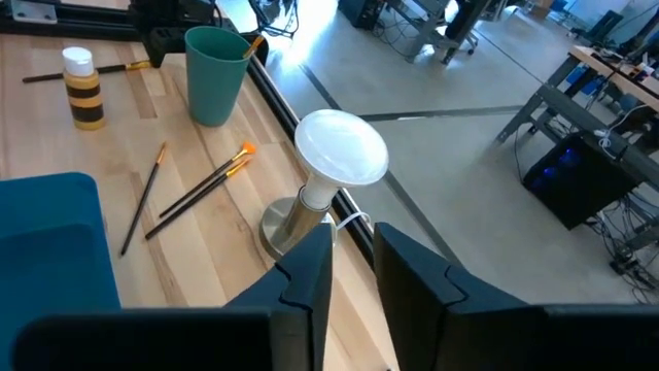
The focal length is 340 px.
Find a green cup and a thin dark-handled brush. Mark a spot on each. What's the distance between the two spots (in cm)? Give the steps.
Green cup: pixel (216, 46), depth ≈ 47.4 cm
Thin dark-handled brush: pixel (234, 169), depth ≈ 46.6 cm
Difference in the image plane ≈ 17.7 cm
Depth difference = 47.4 − 46.6 = 0.8 cm
Distance = √(difference in the image plane² + depth difference²) = √(17.7² + 0.8²) = 17.7 cm
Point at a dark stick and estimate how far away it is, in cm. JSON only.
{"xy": [157, 165], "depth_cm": 42.6}
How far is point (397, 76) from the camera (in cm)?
296.8
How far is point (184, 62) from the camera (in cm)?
59.6
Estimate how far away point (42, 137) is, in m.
0.398
